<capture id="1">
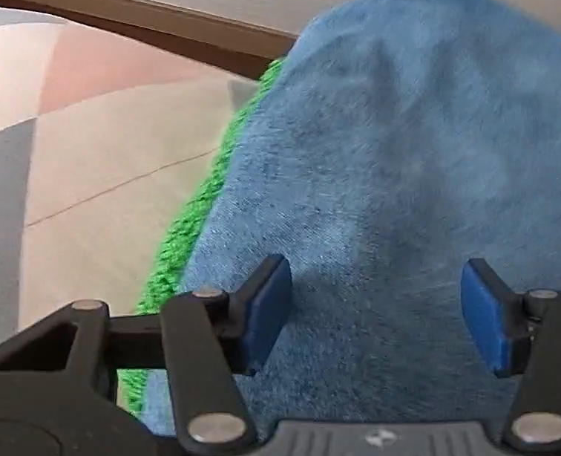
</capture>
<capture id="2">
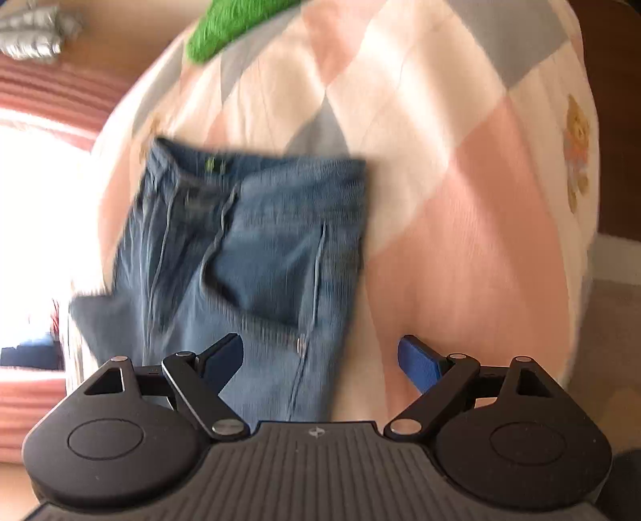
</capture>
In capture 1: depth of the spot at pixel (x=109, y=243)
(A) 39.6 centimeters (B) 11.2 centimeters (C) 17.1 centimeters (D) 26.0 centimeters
D

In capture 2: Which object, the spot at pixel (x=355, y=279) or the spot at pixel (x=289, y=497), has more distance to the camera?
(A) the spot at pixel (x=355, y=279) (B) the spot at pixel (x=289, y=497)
A

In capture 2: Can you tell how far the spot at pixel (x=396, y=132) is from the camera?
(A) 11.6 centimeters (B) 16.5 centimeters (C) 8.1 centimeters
B

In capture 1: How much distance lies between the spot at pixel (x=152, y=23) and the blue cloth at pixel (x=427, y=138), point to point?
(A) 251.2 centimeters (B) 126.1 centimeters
B

